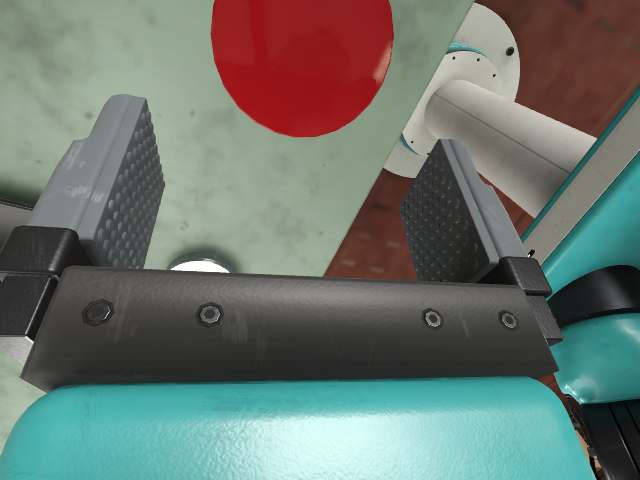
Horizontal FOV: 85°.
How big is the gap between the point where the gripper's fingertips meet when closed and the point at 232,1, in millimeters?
69

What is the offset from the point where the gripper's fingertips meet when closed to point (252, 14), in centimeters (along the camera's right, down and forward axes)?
(-1.8, -6.1, 1.1)

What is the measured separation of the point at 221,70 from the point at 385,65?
0.237ft

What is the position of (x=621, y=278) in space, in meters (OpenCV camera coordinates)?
(0.433, 0.055, 0.501)

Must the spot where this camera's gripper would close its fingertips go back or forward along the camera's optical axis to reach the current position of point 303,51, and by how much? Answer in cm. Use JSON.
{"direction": "forward", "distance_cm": 2.1}

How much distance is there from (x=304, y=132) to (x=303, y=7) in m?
0.051

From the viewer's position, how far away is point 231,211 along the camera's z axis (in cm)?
33.9

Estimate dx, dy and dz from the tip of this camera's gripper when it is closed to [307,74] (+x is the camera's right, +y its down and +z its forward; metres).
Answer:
(0.003, -0.045, 0.027)

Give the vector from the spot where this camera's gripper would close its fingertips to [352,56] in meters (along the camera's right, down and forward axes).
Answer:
(0.023, -0.052, 0.025)

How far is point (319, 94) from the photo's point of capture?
0.160m

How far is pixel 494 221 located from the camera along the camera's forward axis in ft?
0.332

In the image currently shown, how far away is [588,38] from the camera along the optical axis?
44.32 inches

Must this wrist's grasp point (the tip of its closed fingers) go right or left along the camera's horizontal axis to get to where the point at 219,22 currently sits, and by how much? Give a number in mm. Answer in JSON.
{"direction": "left", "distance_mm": 31}

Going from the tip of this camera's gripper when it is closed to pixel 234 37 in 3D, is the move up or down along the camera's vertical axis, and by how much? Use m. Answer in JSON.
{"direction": "up", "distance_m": 0.054}

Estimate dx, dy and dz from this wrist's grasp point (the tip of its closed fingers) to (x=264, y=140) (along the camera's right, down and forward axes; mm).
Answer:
(-40, -58, 176)

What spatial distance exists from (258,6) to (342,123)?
0.059m

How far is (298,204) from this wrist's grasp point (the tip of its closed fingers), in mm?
218

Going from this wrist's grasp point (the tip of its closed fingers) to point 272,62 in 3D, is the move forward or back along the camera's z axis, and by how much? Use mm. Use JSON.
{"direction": "forward", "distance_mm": 22}

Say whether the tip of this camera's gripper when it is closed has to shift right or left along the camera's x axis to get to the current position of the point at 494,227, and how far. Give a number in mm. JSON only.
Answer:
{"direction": "right", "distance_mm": 58}

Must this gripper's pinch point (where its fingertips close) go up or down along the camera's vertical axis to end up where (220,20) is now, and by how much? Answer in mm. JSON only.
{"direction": "up", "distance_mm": 59}
